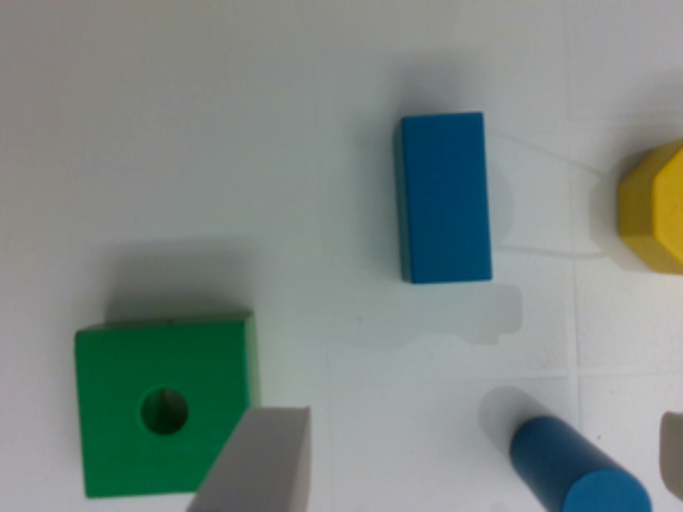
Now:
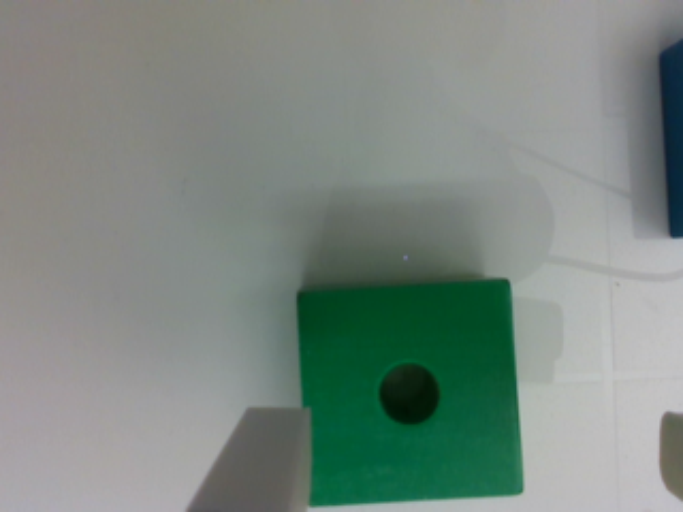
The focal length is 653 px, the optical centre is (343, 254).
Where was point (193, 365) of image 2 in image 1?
[14, 384]
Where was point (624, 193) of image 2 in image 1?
[365, 246]
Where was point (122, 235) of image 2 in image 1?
out of view
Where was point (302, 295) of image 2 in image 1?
[79, 334]
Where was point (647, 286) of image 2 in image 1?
[384, 321]
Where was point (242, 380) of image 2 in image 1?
[54, 397]
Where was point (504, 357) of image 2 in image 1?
[239, 382]
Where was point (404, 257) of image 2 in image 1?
[188, 296]
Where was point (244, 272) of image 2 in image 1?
[56, 308]
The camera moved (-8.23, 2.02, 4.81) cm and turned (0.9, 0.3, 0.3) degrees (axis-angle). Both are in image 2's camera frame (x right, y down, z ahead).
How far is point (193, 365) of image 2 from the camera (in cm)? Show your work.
In image 1: (14, 384)
Lens distortion: small
Without the rotation = (14, 384) rotated by (-0.9, -0.3, -0.3) degrees = (9, 397)
Disparity in x = 9 - 193 = -184 px
Pixels from centre = 9 - 343 = -334 px
Depth = (focal length × move right - pixels from centre × move ahead) / disparity = (653 × (-8.23) - (-334) × 4.81) / (-184) = (-5374.19 - (-1606.54)) / (-184) = -3767.65 / (-184) = 20.5 cm
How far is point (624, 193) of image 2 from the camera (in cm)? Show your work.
In image 1: (365, 246)
Lens distortion: small
Without the rotation = (365, 246) rotated by (-0.9, -0.3, -0.3) degrees = (362, 256)
Disparity in x = 362 - 624 = -262 px
Pixels from centre = 362 - 343 = 19 px
Depth = (focal length × move right - pixels from centre × move ahead) / disparity = (653 × (-8.23) - 19 × 4.81) / (-262) = (-5374.19 - 91.39) / (-262) = -5465.58 / (-262) = 20.9 cm
